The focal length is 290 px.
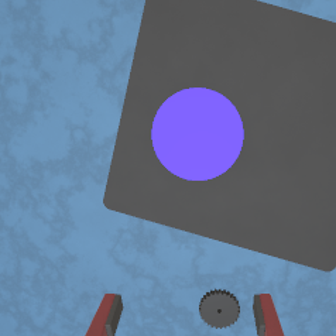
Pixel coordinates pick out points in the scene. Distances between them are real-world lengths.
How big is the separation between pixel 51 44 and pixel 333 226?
0.375 m

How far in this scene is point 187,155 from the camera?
323mm

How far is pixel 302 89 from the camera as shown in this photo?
0.295 metres

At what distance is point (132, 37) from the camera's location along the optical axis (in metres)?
0.319

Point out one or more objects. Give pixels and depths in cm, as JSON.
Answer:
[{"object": "gear", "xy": [219, 308], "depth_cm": 34.1}, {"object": "coaster", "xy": [196, 135], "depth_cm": 31.7}]

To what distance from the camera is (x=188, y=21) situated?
30.6 centimetres

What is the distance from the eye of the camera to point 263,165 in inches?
12.35

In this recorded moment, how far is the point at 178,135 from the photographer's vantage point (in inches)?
12.64

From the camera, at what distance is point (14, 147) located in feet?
1.187

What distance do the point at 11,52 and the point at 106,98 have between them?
0.114m

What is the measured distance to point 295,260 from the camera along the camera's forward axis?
0.323 meters

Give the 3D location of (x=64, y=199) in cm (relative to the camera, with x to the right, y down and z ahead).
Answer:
(-12.3, 3.9, 36.2)

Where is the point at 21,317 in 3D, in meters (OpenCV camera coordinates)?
(-0.193, 0.201, 0.400)
